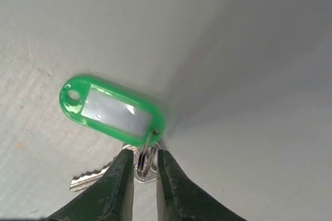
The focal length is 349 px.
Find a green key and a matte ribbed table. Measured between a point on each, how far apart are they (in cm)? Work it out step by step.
Green key: pixel (115, 105), depth ≈ 15.6 cm
Matte ribbed table: pixel (328, 164), depth ≈ 16.8 cm
Difference across the image ≈ 10.6 cm
Depth difference = 16.8 - 15.6 = 1.2 cm
Straight-line distance = √(difference across the image² + depth difference²) = √(10.6² + 1.2²) = 10.7 cm
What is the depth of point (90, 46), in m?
0.15
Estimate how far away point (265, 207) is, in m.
0.18
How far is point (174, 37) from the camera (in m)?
0.14
